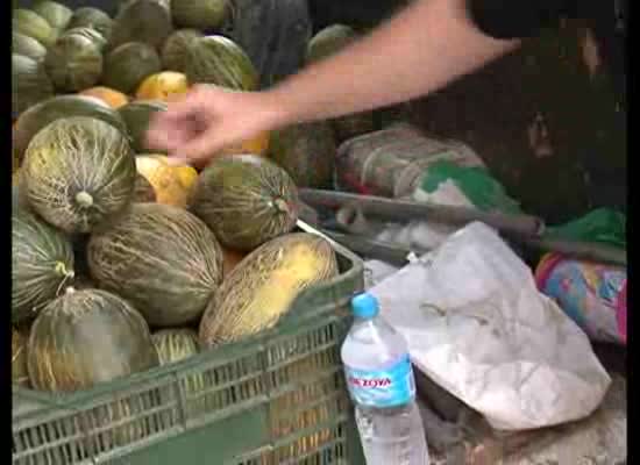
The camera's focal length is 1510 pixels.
Input: I want to know how far the white plastic sheet at pixel (x=492, y=333) is from the camera. Reply in plain English.
Output: The depth is 2.41 m.
Input: closer one? the yellow melon at pixel (x=168, y=179) / the green plastic bag at pixel (x=470, y=186)
Reply in plain English.
Output: The yellow melon is nearer the lens.
